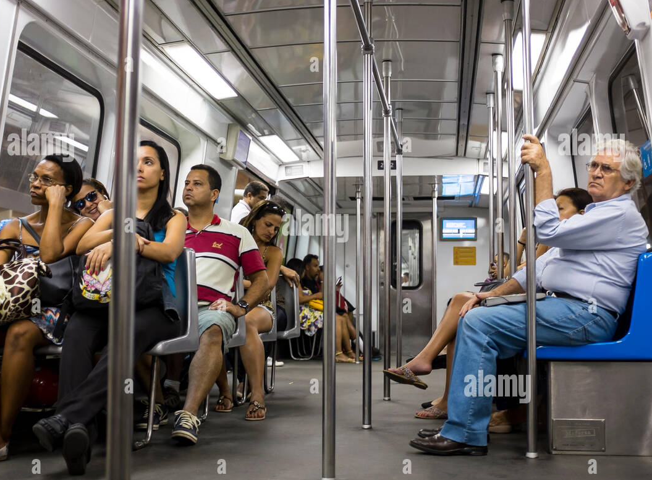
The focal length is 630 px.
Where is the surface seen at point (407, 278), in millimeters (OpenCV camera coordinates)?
(1281, 609, 9949)

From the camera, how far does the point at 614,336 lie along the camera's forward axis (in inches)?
110

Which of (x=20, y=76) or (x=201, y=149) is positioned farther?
(x=201, y=149)

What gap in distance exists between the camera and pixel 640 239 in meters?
2.64

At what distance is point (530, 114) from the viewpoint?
2568 mm

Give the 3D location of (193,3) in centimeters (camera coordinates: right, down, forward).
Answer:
(-93, -165, 443)

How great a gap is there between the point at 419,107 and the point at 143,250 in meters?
4.74

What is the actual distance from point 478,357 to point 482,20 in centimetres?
300

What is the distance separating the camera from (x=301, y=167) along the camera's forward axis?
8952mm

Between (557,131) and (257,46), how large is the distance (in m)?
2.67

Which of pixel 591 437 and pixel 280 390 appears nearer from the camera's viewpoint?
pixel 591 437

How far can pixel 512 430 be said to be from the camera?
3.26 m

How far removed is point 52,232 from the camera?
108 inches

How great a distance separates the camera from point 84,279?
2500 millimetres

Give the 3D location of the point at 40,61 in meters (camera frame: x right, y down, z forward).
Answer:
(-1.79, -1.11, 3.95)

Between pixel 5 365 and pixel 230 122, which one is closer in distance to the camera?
pixel 5 365

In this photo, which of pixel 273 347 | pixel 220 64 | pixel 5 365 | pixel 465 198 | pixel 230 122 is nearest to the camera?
pixel 5 365

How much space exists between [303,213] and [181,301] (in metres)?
8.90

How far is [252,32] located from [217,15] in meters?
0.35

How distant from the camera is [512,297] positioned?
269cm

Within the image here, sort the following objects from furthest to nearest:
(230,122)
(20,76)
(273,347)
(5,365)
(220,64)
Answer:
(230,122)
(220,64)
(273,347)
(20,76)
(5,365)

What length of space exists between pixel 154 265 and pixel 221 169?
434cm

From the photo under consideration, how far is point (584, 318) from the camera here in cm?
257
